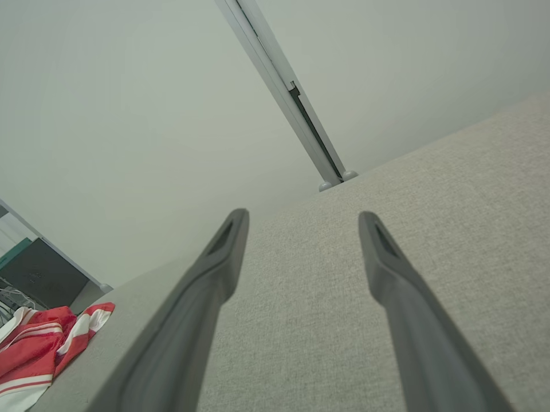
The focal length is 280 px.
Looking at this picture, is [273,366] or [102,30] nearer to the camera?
[273,366]

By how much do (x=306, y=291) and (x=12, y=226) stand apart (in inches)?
133.98

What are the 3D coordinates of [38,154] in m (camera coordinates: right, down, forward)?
(-0.677, -0.148, 0.858)

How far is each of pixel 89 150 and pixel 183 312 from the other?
2.987 feet

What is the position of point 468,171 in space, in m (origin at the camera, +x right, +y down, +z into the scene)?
(0.203, -0.037, 0.271)

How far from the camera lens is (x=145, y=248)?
0.995m

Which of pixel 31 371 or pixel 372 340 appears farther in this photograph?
pixel 31 371

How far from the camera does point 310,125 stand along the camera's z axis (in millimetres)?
682

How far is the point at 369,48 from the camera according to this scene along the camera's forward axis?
55.1 cm

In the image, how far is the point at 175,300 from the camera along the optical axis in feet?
0.235

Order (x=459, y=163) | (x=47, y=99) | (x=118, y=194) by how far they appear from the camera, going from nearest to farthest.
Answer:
(x=459, y=163) < (x=47, y=99) < (x=118, y=194)

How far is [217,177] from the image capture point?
2.589 feet

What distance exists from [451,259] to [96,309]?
0.560 m

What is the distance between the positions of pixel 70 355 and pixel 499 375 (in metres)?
0.546

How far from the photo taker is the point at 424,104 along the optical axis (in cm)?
58.4

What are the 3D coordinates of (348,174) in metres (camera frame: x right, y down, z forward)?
(0.188, -0.083, 0.707)

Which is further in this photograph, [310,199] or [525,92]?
[525,92]

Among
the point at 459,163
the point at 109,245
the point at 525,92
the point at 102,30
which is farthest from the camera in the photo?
the point at 109,245

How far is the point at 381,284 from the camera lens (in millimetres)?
78

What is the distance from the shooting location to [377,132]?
0.641 m

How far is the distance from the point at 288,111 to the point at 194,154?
0.278 m

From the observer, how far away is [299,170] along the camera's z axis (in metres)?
0.731

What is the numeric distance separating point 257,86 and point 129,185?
490 millimetres
